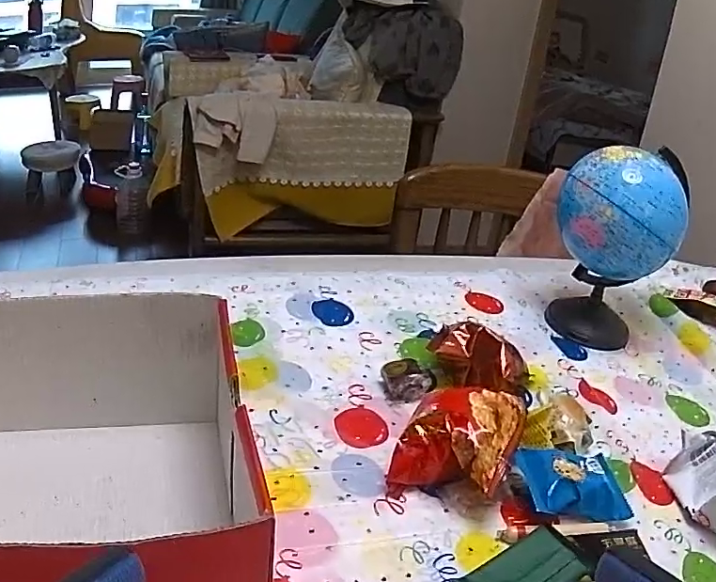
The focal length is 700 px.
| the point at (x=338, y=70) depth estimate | 2259 millimetres. |
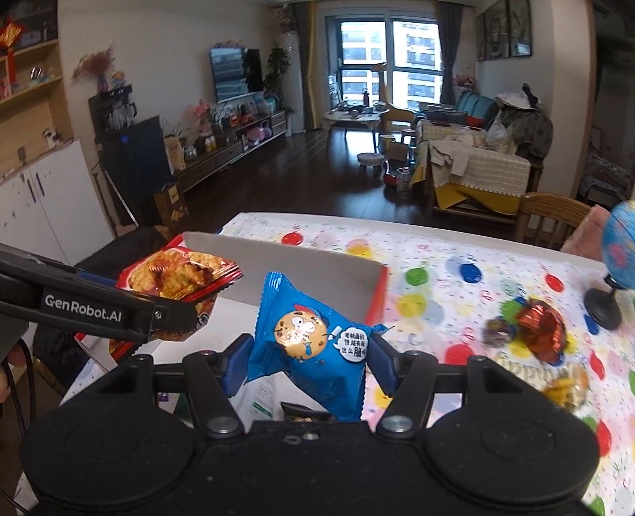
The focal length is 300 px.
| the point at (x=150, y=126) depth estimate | 1804 millimetres. |
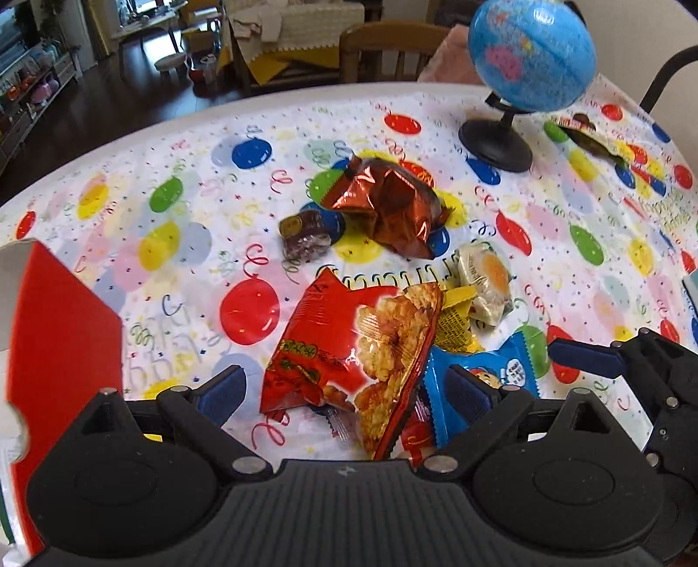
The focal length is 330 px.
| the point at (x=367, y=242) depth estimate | 255 millimetres. |
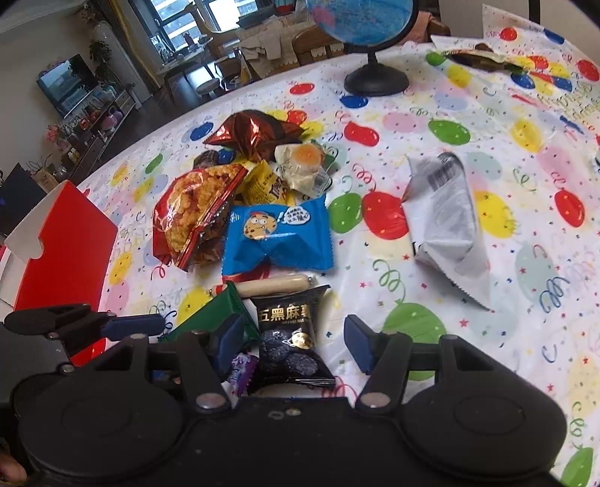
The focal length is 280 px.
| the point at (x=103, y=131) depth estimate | 2643 millimetres. |
